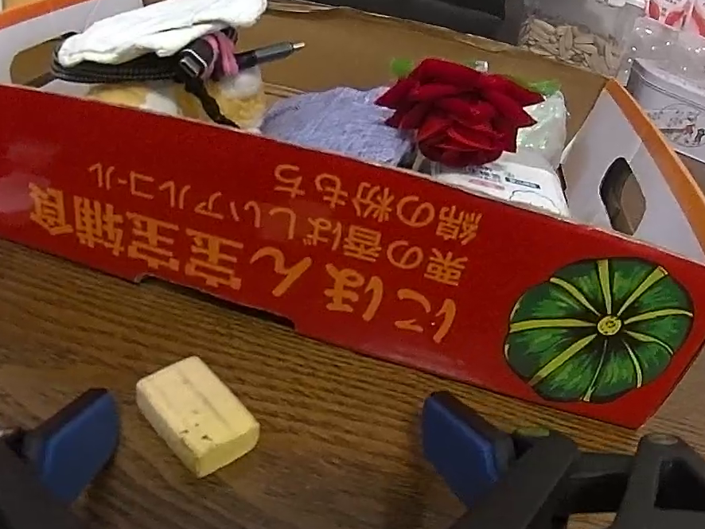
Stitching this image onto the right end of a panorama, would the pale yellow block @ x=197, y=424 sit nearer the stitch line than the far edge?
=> yes
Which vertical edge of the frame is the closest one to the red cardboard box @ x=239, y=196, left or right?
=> left
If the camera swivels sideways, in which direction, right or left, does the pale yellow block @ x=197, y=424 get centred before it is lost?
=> left
